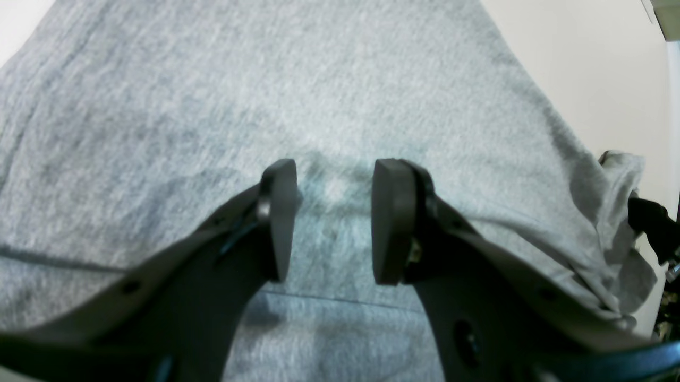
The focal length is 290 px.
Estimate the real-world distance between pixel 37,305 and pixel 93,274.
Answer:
That's roughly 0.022 metres.
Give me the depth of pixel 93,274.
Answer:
About 0.120 metres.
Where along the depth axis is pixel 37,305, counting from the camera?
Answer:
It's 0.113 metres away.
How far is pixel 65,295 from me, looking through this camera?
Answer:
0.116 metres or so.
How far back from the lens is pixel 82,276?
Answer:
Depth: 0.118 metres.
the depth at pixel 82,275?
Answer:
0.118 metres or so.
